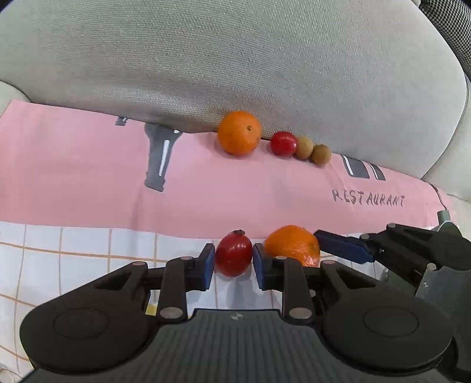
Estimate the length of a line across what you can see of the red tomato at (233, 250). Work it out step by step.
Actual size ≈ 3.2 cm
Opposite edges: (233, 230), (233, 277)
Size in pixels = 277 − 230 = 47 px
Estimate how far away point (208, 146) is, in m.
0.219
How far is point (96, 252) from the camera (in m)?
0.128
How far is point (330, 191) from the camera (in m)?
0.238
